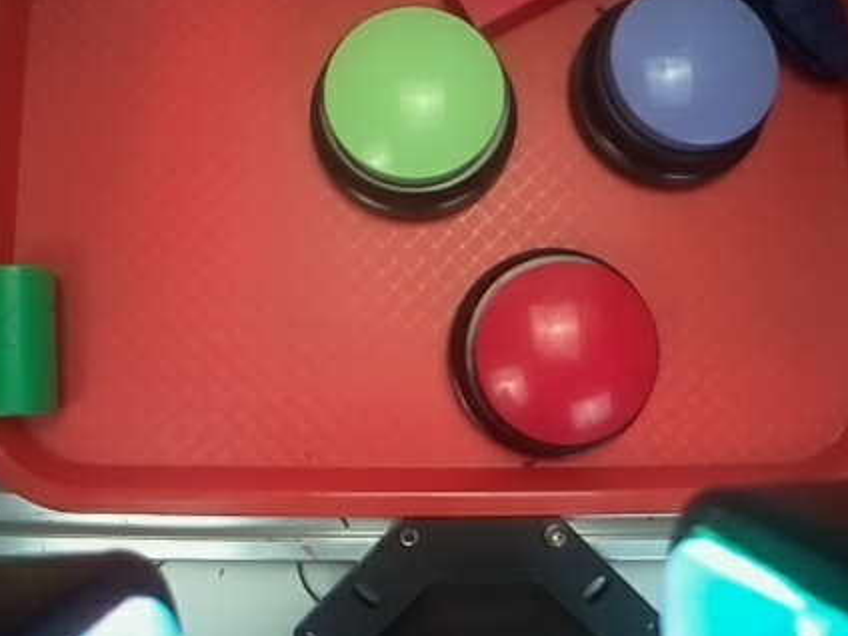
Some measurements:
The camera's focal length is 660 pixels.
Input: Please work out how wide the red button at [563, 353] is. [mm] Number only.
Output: 80
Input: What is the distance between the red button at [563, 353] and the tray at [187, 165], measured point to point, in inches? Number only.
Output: 7.1
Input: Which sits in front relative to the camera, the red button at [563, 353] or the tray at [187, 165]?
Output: red button
